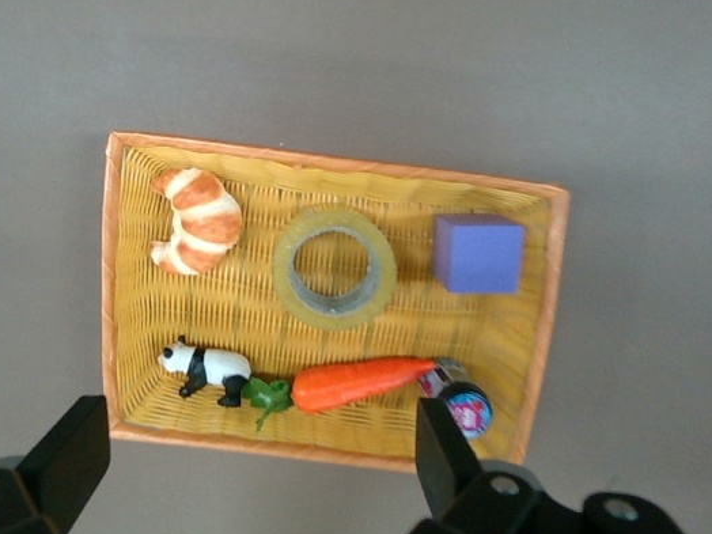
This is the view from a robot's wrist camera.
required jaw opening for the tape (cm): 11
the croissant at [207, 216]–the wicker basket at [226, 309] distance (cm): 11
